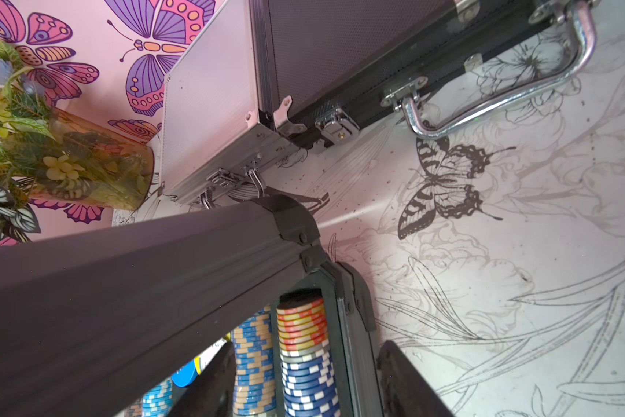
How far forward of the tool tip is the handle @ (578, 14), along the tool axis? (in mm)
110 millimetres.

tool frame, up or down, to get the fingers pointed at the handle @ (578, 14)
Up.

